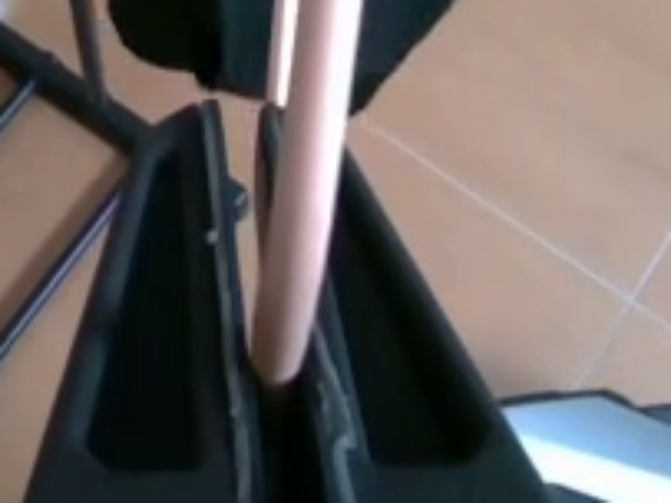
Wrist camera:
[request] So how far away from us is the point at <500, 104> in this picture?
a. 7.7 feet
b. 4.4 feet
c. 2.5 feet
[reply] b.
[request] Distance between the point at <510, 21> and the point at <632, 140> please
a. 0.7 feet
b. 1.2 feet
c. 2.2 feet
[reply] a.
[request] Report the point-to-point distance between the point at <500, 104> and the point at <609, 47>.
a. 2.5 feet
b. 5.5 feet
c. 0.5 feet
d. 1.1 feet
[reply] c.
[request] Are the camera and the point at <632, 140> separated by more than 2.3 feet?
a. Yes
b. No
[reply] a.
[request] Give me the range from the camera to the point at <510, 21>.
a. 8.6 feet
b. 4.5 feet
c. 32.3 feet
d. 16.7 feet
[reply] b.
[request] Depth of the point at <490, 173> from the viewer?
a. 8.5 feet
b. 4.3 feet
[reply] b.
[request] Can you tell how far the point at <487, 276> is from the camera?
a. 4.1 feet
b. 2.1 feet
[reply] a.
